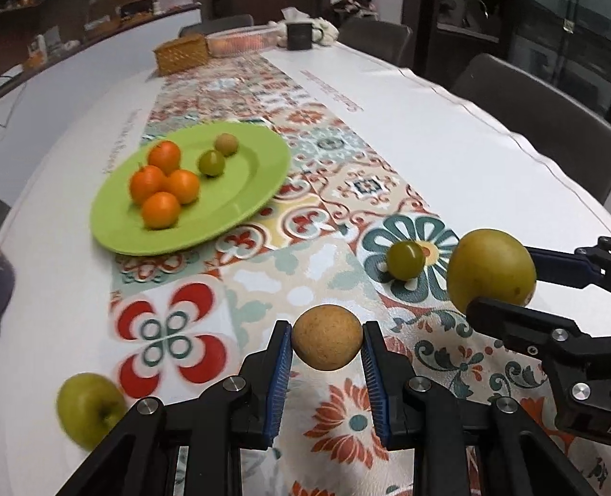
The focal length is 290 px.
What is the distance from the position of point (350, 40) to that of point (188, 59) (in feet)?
1.76

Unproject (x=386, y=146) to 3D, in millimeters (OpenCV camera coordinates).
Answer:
(96, -123, 329)

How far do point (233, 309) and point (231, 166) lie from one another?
170mm

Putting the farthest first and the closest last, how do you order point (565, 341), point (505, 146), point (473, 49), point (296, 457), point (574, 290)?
point (473, 49) > point (505, 146) > point (574, 290) > point (296, 457) > point (565, 341)

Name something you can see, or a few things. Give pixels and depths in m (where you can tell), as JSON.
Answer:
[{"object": "small tan round fruit", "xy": [326, 343], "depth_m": 0.101}, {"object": "green plate", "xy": [253, 198], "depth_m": 0.238}, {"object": "small green fruit", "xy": [405, 259], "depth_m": 0.187}, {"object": "green apple", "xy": [89, 409]}, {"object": "white table", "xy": [472, 159], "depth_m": 0.315}, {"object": "patterned runner", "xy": [281, 274], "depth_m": 0.209}]

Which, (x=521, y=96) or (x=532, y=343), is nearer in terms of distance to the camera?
(x=532, y=343)

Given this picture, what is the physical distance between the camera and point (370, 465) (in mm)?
122

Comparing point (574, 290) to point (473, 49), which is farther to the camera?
point (473, 49)

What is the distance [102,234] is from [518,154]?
530 millimetres

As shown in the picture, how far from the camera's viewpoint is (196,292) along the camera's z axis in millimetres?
202

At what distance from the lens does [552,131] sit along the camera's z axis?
0.33 m

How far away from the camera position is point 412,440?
61 millimetres

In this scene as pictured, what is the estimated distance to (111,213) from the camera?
0.25 meters

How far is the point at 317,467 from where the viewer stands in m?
0.12

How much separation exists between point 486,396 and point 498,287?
0.266 ft

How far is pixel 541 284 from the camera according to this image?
0.620 feet

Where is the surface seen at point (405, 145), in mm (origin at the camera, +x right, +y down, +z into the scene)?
(121, -128, 332)

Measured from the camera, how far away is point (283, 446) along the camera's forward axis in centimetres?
13.2
